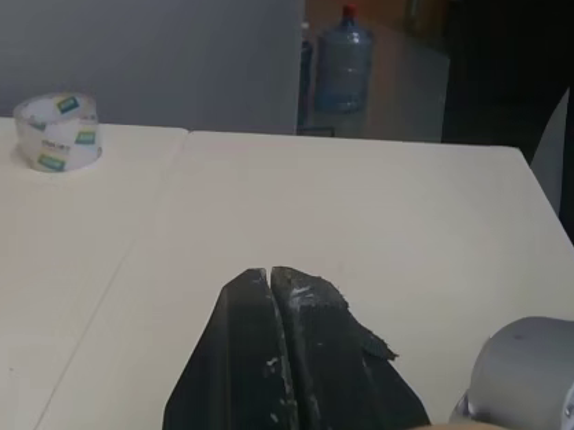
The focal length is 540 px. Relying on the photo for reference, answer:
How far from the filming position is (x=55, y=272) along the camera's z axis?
45.2cm

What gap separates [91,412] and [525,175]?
527 mm

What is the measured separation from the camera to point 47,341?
385mm

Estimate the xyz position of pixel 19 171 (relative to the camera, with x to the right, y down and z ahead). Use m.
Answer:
(-0.306, -0.051, 0.595)

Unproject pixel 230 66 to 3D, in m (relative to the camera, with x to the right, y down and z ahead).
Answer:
(-0.092, -0.236, 0.870)

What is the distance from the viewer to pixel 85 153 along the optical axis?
0.61 meters

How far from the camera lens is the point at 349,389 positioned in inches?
2.53

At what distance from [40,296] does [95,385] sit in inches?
4.46

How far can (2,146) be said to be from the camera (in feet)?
2.12

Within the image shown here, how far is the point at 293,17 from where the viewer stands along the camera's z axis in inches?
33.46

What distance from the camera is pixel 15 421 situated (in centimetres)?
32.8

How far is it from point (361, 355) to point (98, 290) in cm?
40.4

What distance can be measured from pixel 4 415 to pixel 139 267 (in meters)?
0.17

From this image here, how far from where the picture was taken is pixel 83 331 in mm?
395

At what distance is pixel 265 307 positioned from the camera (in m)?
0.08

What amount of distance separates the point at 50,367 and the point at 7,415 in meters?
0.04

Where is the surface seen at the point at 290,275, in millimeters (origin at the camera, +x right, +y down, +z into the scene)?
(0, 9, 84)
